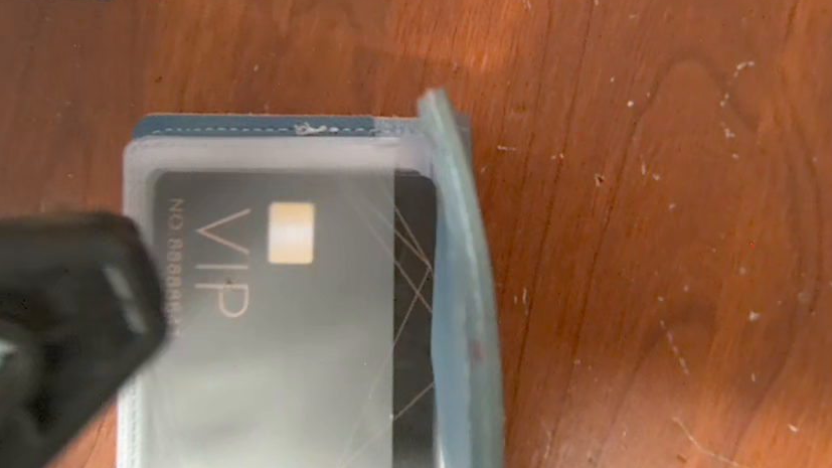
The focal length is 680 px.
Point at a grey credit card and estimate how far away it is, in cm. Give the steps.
Position in the image: (291, 384)
Endpoints: (144, 412), (434, 412)
Size in pixels = 434 - 144 = 290 px
True size: about 5.6 cm
Depth = focal length * true size / size in pixels = 680 * 5.6 / 290 = 13.1 cm
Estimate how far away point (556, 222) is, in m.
0.151
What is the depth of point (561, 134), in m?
0.152
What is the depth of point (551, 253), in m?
0.151
